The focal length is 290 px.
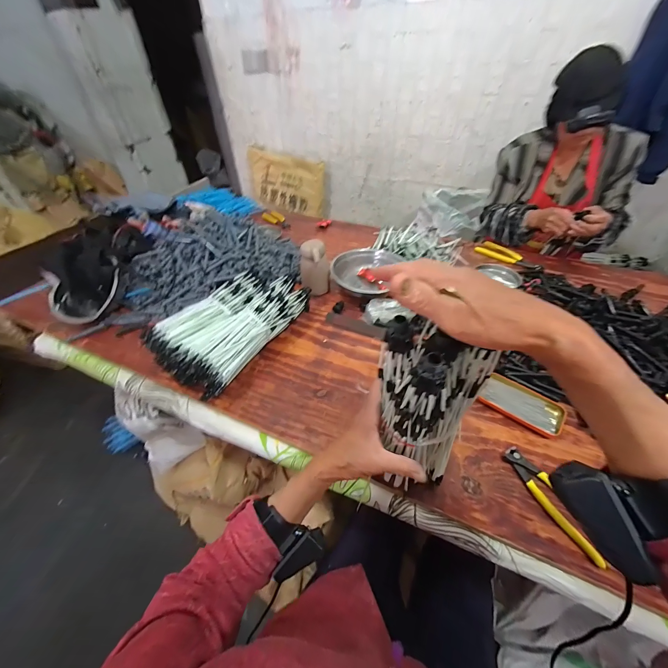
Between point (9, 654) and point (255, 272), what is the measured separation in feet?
5.643

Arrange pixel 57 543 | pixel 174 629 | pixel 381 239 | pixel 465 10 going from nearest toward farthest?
pixel 174 629 < pixel 381 239 < pixel 57 543 < pixel 465 10

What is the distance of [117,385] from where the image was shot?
69.5 cm

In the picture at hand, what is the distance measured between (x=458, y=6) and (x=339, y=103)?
0.692m

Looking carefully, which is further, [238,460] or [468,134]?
[468,134]

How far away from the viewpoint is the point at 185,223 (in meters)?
0.967

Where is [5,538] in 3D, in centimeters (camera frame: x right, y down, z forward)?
(-135.5, 84.3, 120.7)

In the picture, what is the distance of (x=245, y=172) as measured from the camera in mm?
2273

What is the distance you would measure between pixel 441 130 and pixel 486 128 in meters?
0.234

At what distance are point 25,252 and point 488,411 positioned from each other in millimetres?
1441

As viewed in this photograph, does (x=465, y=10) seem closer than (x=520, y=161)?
No

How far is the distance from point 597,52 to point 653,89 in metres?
0.583

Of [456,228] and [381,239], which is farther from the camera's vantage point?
[456,228]

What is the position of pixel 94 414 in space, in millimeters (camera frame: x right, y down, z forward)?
(-1281, 430, 1562)

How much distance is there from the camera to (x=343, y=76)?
167.7cm

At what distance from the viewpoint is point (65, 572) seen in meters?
1.204

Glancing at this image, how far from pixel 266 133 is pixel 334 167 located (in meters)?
0.575

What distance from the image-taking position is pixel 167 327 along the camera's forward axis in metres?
0.627

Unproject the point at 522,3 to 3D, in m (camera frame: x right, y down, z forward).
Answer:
(0.808, -1.415, 1.255)

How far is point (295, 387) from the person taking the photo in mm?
623

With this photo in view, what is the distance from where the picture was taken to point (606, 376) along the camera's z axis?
18.6 centimetres

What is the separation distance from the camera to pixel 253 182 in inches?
86.24

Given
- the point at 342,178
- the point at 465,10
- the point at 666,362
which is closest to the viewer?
the point at 666,362
